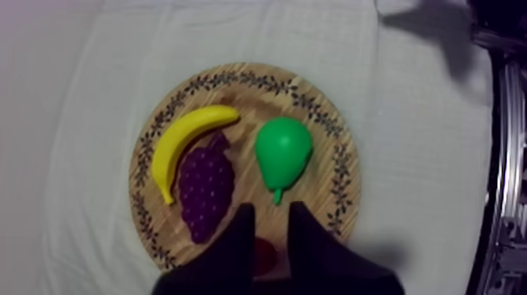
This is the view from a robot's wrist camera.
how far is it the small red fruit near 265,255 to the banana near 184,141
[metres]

Best guess: 0.181 m.

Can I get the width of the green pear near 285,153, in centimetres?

Roughly 6.5 cm.

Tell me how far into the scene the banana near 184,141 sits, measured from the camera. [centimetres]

Roughly 39.6 cm.

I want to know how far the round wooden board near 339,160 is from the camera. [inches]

The camera is 14.0 in from the round wooden board near 339,160.

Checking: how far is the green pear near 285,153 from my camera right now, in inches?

It's about 12.9 in away.

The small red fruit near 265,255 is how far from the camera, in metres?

Somewhere near 0.336 m.

